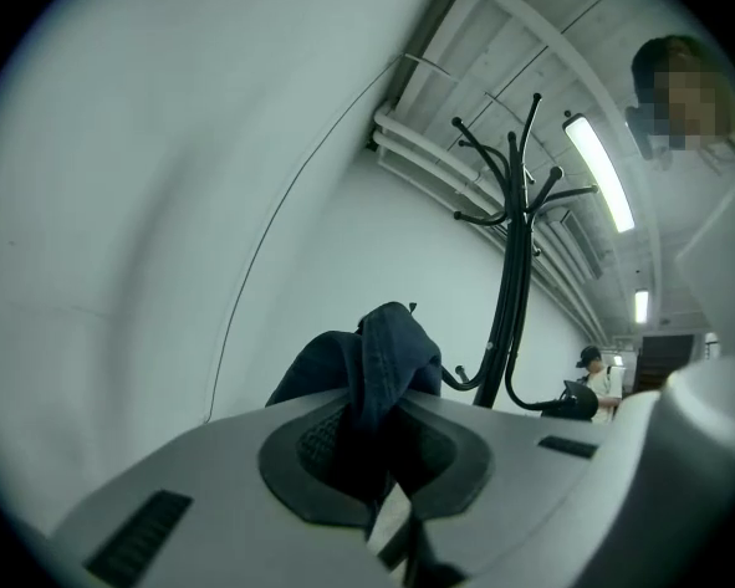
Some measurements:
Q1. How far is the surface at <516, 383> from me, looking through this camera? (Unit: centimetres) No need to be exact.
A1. Roughly 186 cm from the viewpoint.

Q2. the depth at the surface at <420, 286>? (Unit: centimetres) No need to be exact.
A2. Maybe 160 cm.

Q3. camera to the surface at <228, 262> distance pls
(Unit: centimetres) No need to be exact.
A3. The camera is 47 cm from the surface at <228, 262>.

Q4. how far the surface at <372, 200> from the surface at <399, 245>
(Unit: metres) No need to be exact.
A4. About 0.47 m, straight-line.

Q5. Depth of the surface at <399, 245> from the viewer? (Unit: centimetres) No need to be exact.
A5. Its depth is about 159 cm.

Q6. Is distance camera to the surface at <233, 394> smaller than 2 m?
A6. yes

